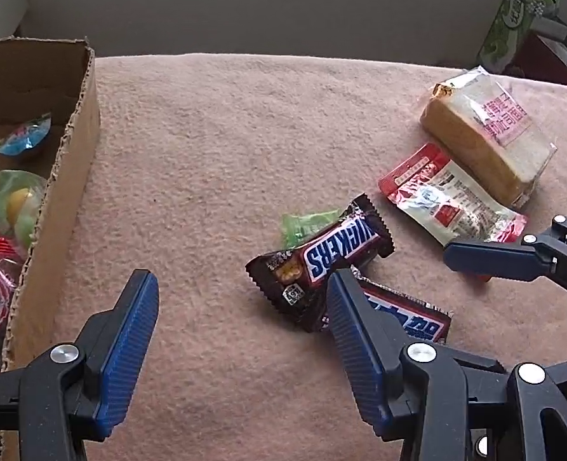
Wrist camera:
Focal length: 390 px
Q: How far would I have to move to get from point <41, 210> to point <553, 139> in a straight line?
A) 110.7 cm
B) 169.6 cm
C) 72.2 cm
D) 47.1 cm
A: D
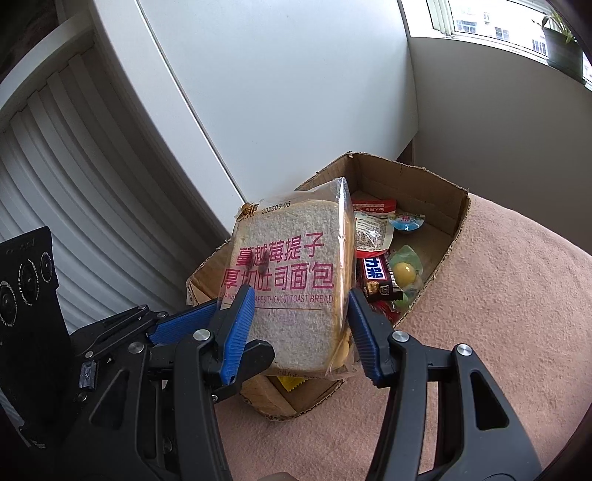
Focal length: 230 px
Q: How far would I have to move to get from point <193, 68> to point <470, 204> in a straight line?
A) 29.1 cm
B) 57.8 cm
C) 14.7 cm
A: A
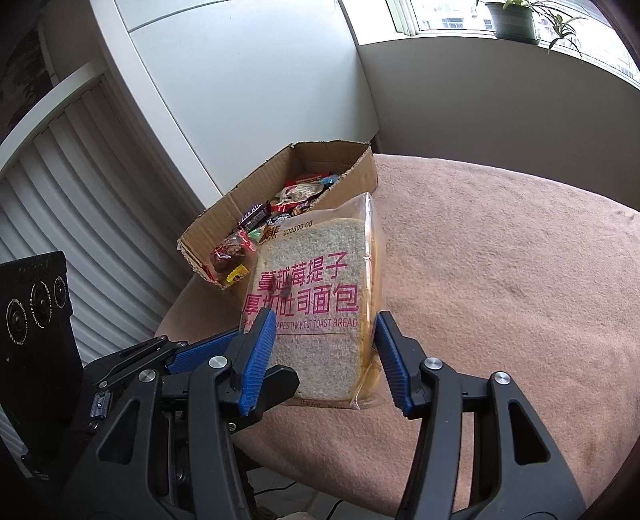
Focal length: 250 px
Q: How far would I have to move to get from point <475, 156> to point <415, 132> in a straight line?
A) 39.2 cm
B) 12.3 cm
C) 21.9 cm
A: C
